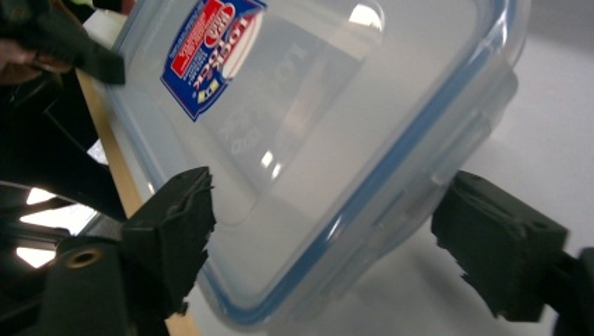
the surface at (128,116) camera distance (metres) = 0.266
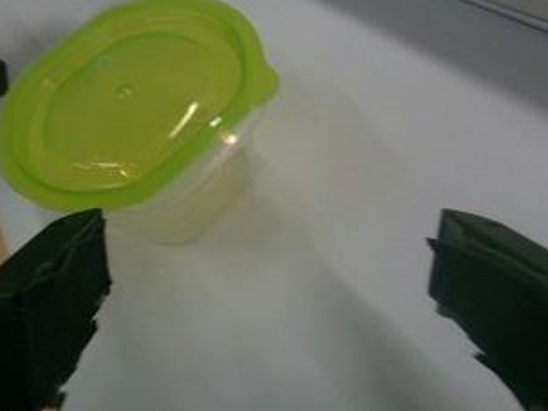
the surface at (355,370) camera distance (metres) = 0.140
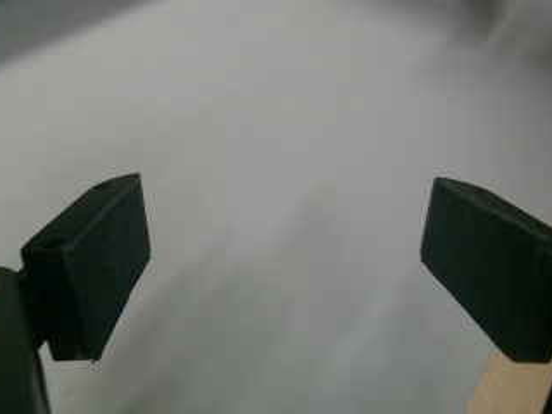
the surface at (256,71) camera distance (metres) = 0.196
